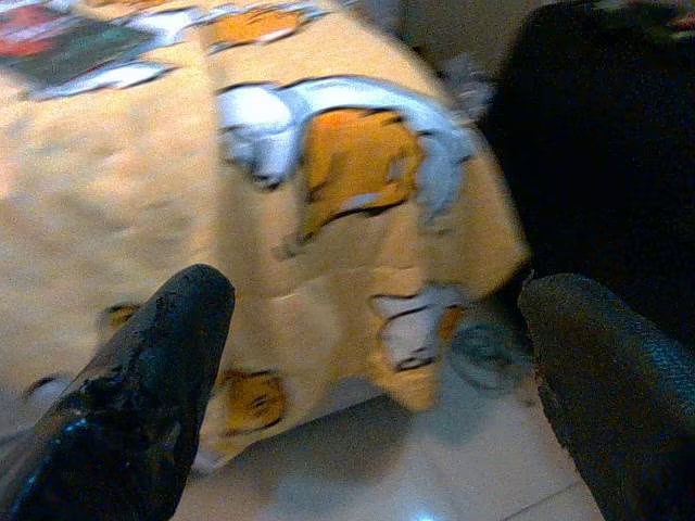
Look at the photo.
pixel (17,244) distance to camera ... 33.8 centimetres
pixel (281,388) vs pixel (83,197) farther ... Pixel (281,388)
pixel (505,245) range from camera ... 61.4 centimetres
pixel (138,340) camera range ... 6.7 centimetres
which nearer pixel (289,303) or pixel (182,248) ... Pixel (182,248)
